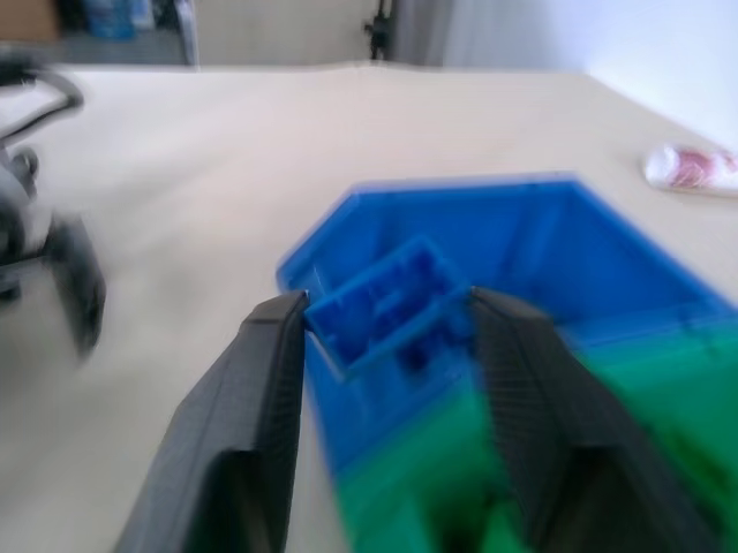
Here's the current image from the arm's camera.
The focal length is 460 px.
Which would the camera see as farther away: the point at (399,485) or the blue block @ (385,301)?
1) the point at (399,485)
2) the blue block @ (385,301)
1)
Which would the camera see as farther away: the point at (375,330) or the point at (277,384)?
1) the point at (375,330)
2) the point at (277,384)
1)
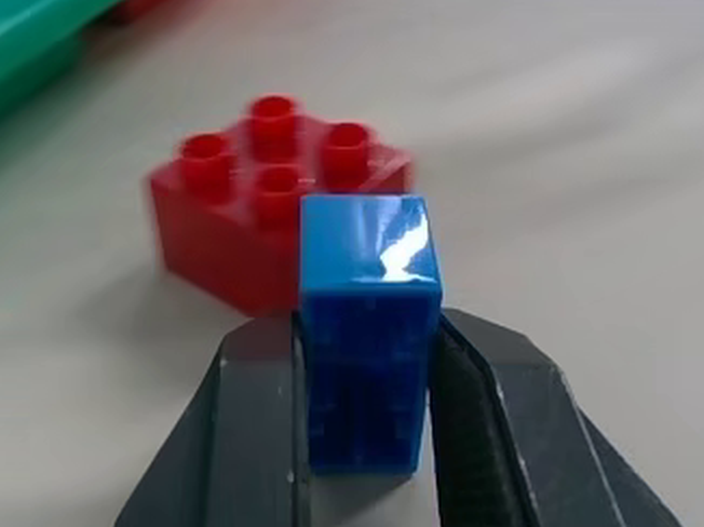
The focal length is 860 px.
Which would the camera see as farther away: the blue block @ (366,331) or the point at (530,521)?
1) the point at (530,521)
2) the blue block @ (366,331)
2)
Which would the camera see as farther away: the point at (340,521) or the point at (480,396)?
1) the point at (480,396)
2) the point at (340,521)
2)
